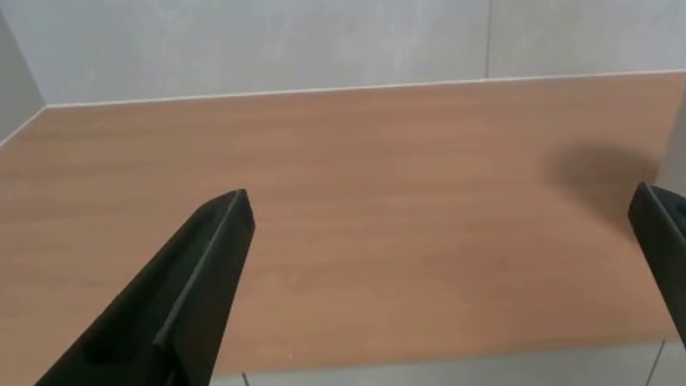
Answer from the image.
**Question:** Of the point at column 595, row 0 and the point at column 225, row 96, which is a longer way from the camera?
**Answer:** The point at column 225, row 96 sits farther back.

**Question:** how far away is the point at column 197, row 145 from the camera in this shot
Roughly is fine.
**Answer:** Estimated at 77 cm.

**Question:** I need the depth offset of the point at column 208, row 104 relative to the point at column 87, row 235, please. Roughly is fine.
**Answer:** Roughly 27 cm.

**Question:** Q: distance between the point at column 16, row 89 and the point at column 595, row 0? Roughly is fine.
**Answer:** roughly 92 cm

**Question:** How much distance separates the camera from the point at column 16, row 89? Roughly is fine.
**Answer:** Its depth is about 88 cm.

